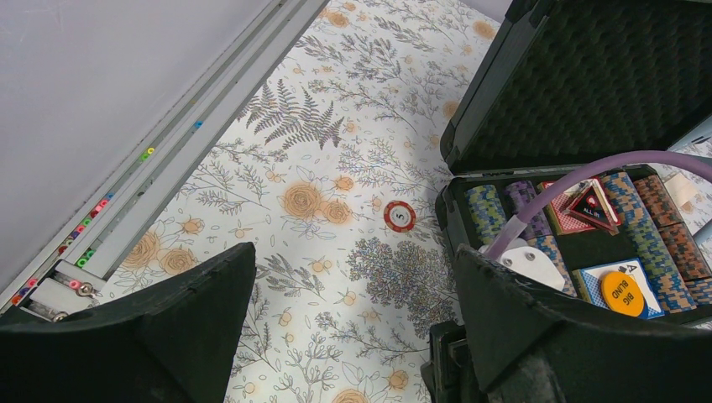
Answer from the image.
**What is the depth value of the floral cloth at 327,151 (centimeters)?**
I'd estimate 44.3cm.

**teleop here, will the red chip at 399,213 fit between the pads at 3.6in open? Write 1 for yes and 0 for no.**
1

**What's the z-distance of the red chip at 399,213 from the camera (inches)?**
Somewhere near 17.1in.

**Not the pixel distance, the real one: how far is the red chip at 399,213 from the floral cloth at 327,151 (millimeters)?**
Roughly 115mm.

